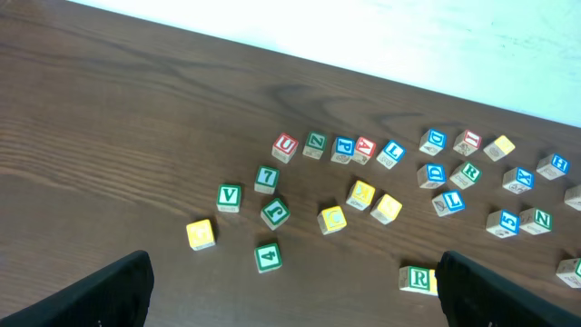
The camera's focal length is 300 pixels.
Question: how far from the green-lettered cube @ (x=267, y=253) are the gripper tips right now
[centimeters]
Answer: 30.5

